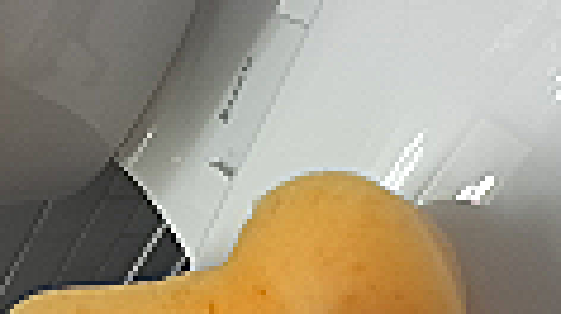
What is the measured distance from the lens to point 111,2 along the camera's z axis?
26.3 cm

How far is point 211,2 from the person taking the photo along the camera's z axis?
0.283 metres

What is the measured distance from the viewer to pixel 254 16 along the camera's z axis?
10.19 inches

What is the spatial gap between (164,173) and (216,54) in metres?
0.090

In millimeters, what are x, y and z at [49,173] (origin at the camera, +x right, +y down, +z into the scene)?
(-174, 13, 311)

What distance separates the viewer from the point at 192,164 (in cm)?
27.5

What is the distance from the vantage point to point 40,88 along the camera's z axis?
264mm

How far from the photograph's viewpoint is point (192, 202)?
27.1 cm

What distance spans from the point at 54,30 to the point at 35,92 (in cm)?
4.2

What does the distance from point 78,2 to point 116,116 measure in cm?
8.2

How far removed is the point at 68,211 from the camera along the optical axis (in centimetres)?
58.0

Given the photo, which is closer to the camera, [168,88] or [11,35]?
[11,35]

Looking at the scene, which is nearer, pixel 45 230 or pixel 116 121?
pixel 116 121

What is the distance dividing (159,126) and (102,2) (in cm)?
8.7

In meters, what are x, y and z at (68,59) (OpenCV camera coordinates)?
(-0.135, -0.062, 0.266)

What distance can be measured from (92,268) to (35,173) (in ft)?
1.426

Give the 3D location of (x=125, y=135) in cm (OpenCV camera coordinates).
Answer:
(-11.7, -1.6, 31.5)

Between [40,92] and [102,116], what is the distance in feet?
0.140

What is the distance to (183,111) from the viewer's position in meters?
0.287

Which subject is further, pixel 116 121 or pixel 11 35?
pixel 116 121

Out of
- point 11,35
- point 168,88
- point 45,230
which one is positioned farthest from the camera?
point 45,230

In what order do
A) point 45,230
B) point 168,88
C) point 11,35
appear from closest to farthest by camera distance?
1. point 11,35
2. point 168,88
3. point 45,230

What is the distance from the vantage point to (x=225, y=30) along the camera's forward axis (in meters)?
0.273
